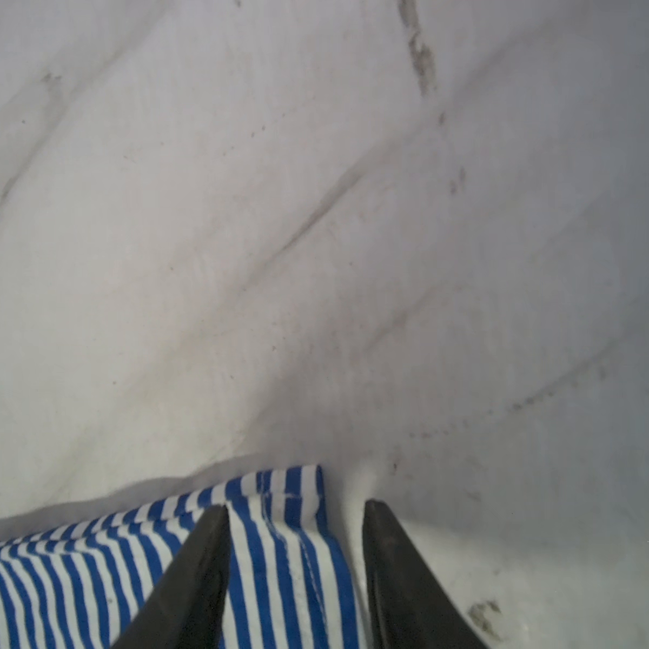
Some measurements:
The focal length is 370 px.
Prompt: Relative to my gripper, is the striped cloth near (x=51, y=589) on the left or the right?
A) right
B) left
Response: B)

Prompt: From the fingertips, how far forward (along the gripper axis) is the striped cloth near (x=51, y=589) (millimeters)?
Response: 19 millimeters.

